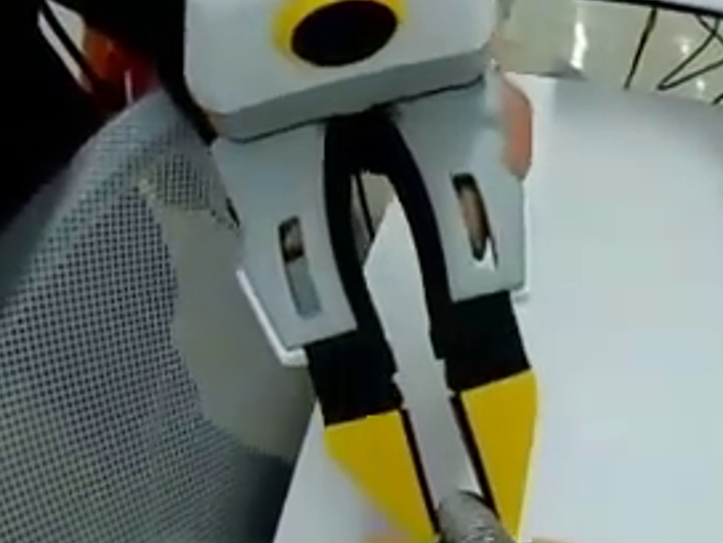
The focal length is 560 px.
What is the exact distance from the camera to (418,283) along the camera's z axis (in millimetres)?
364

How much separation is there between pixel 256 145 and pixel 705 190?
1.275 ft

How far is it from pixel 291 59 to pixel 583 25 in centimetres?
262.8

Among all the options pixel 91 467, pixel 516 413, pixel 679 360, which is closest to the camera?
pixel 516 413

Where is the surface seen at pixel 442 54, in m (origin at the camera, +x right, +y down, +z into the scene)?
(0.017, -0.051, 0.125)

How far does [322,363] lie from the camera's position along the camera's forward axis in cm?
14.5

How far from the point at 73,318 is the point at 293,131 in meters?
0.155

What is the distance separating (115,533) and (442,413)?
18.9 centimetres

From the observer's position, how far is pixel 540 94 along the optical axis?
0.497 metres

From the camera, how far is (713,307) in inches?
12.48

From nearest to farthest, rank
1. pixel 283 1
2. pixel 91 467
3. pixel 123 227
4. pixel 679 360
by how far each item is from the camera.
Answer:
1. pixel 283 1
2. pixel 91 467
3. pixel 123 227
4. pixel 679 360

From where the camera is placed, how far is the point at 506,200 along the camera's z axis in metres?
0.148

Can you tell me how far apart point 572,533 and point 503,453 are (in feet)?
0.488

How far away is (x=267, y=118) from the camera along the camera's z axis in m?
0.138

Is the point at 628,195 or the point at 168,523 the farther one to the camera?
the point at 628,195

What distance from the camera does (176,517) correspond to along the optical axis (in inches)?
10.71

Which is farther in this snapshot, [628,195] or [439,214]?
[628,195]

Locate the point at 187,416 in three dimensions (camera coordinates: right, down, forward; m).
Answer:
(-0.095, 0.075, 0.285)

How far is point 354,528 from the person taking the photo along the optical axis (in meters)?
0.266

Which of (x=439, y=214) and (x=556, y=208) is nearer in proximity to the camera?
(x=439, y=214)

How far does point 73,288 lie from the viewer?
23.6 centimetres

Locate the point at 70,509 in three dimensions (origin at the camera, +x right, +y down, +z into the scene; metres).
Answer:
(-0.142, 0.106, 0.222)

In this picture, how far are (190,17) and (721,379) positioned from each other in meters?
0.330
